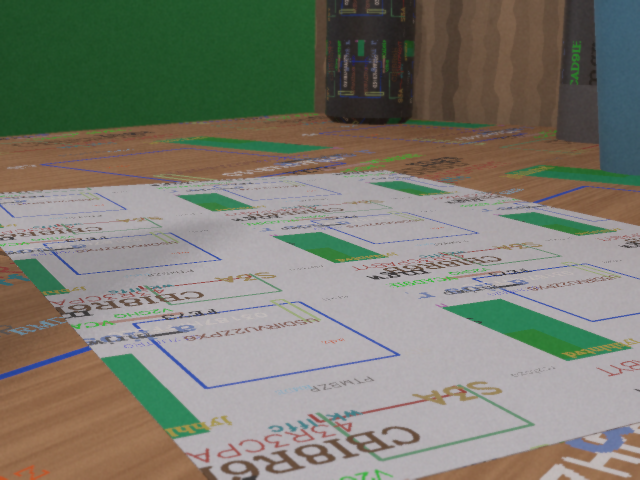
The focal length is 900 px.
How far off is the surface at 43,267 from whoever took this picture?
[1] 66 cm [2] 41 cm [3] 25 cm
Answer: 3
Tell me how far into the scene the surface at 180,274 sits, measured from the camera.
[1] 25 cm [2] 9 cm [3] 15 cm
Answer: 1
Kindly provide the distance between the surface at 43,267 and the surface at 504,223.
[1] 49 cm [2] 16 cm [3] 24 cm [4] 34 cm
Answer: 2
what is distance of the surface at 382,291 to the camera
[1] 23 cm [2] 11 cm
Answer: 1
